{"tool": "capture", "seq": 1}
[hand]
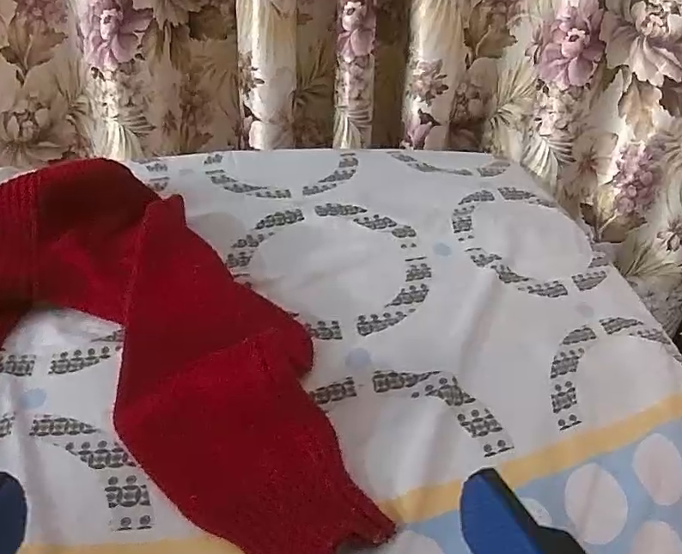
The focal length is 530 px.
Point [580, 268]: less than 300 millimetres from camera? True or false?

false

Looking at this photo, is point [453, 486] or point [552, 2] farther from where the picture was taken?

point [552, 2]

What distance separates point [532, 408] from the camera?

roughly 310 millimetres

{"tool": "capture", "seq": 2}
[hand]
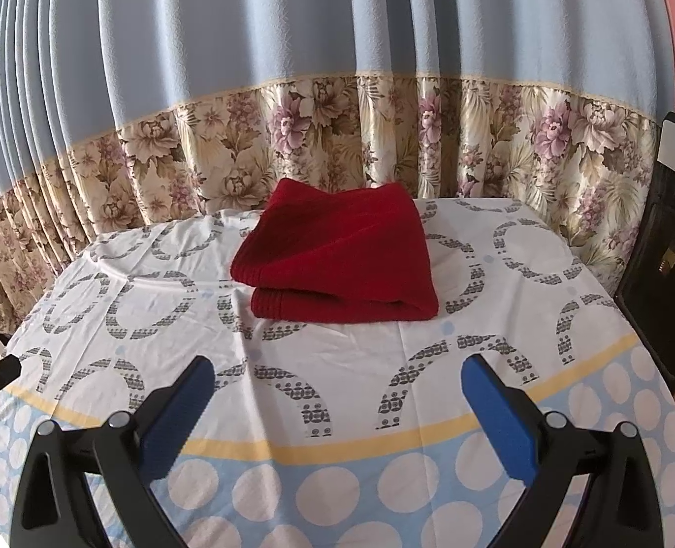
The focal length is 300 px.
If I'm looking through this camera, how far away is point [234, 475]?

roughly 196 millimetres

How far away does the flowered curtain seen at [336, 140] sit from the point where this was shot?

roughly 697 millimetres

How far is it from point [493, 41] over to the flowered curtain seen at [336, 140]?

roughly 455 millimetres

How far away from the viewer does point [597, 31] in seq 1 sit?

roughly 540 millimetres

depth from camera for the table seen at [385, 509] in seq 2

roughly 169 millimetres

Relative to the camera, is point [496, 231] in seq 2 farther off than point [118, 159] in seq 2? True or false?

false

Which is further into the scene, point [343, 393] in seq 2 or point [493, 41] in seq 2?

point [493, 41] in seq 2

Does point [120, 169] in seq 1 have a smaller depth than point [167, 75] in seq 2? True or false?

true

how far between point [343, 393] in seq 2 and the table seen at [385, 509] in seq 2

roughly 114 millimetres

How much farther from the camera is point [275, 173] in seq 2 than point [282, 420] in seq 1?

409 millimetres

